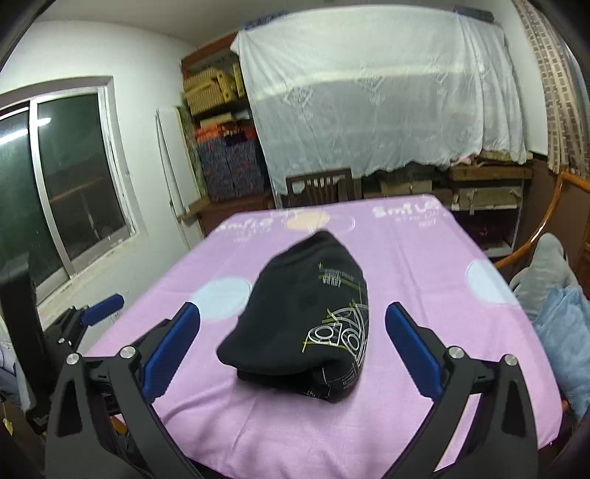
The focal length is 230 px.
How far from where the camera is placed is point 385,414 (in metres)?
0.193

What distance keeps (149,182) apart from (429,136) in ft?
5.875

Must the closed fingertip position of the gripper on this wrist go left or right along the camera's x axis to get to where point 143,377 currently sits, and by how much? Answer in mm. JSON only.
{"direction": "left", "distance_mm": 54}

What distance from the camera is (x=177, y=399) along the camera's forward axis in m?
0.242

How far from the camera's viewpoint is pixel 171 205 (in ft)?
4.791

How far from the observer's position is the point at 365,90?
40.53 inches

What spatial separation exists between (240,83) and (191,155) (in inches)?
26.81

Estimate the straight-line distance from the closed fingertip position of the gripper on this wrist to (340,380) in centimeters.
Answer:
12.9

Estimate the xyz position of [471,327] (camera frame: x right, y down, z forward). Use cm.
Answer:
(28.5, 13.6, 25.7)

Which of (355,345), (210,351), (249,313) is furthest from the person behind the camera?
(210,351)

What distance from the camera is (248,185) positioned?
164.3 centimetres

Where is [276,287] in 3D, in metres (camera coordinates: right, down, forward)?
(-0.023, 0.066, 0.325)

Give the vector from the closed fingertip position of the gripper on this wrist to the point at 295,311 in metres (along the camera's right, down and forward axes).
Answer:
(0.003, 0.051, 0.147)

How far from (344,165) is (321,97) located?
43.6cm

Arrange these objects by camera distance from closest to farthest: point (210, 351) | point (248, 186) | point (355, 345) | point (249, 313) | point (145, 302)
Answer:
point (355, 345), point (249, 313), point (210, 351), point (145, 302), point (248, 186)

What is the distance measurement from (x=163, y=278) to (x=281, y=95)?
1158mm

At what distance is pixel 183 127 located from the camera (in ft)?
4.814

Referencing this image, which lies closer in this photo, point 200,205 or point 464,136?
point 464,136

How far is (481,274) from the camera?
34.7cm

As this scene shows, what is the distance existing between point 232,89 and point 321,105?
0.762 meters

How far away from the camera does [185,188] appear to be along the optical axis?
1.535 meters

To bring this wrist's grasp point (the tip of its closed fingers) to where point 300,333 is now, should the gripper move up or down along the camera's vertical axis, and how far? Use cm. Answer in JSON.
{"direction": "down", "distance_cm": 6.7}

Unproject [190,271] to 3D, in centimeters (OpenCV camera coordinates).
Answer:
(-30.2, 8.6, 62.1)

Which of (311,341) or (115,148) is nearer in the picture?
(311,341)

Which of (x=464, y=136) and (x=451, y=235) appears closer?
(x=451, y=235)

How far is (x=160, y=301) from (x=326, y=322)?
1.503ft

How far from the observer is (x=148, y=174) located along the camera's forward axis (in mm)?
1250
